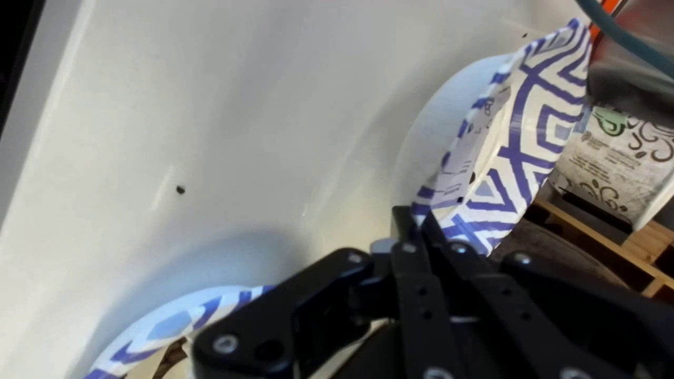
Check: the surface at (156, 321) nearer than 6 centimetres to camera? no
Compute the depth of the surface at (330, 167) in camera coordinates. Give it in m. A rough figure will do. Approximately 0.21 metres.
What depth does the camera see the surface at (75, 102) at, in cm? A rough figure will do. It's about 12 centimetres away.
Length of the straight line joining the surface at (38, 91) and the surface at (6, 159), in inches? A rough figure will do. ~1 inch
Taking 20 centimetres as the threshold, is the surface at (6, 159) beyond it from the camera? no
